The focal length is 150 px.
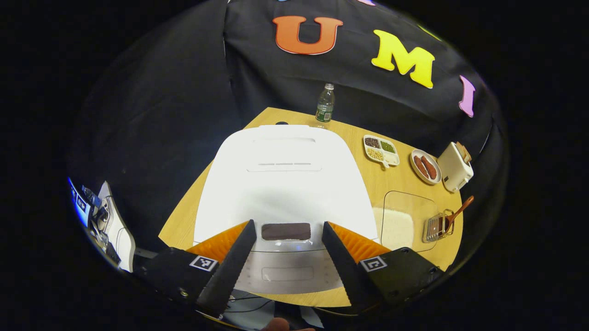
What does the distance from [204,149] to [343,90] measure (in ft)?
2.46

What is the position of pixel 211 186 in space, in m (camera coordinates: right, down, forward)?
(-0.111, 0.032, 0.176)

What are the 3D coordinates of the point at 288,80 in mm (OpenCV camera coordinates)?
(-23, -437, 557)

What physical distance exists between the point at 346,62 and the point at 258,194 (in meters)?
0.65

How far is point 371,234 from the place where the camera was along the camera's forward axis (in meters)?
0.14

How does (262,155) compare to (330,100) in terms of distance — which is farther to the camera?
(330,100)

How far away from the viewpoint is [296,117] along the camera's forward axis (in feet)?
1.93

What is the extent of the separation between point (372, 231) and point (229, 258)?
0.512 ft

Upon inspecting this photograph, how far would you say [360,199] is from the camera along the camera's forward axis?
17.3 cm

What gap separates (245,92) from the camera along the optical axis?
0.64 metres

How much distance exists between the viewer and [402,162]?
44.2 cm

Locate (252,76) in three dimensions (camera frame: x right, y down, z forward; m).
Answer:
(-0.197, -0.496, 0.567)

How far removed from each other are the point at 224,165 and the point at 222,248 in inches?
5.70

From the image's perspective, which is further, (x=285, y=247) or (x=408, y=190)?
(x=408, y=190)

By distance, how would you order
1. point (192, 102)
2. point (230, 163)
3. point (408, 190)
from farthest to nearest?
point (192, 102), point (408, 190), point (230, 163)

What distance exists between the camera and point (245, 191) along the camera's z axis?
6.98 inches

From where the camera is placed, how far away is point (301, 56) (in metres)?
0.46

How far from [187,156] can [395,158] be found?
2.969ft

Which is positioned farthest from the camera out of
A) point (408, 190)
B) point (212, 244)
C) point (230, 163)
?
point (408, 190)

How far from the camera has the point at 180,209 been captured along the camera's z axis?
282 millimetres

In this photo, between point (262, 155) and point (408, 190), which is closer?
point (262, 155)

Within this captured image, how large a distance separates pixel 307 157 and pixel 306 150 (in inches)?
0.66

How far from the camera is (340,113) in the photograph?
2.044 ft
